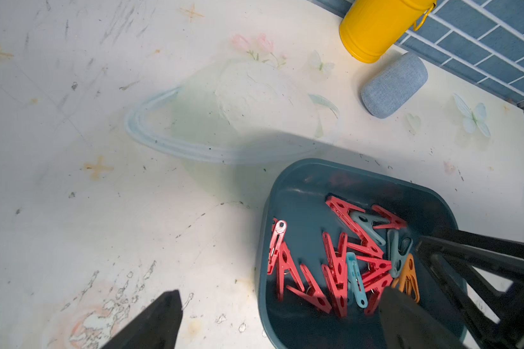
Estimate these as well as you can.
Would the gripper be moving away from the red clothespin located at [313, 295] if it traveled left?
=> yes
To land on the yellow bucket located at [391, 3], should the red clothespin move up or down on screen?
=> up
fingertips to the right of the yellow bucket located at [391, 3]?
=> no
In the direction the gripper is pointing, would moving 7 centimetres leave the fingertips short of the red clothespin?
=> yes
